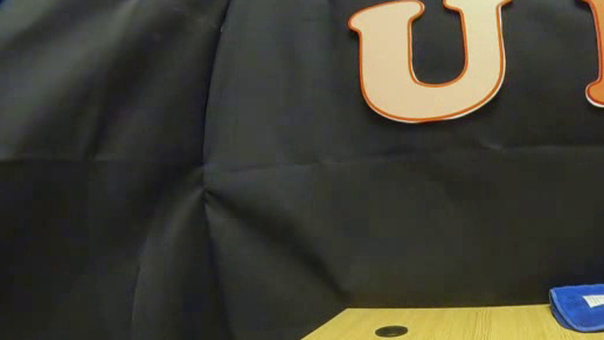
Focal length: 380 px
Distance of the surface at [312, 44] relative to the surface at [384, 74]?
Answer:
20.3 cm
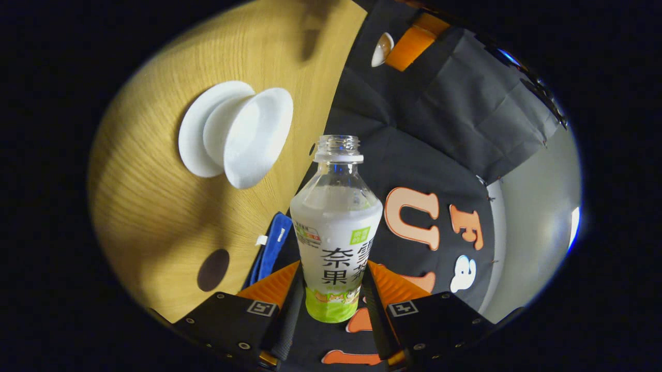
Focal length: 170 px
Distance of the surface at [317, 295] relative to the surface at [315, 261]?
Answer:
4.8 cm
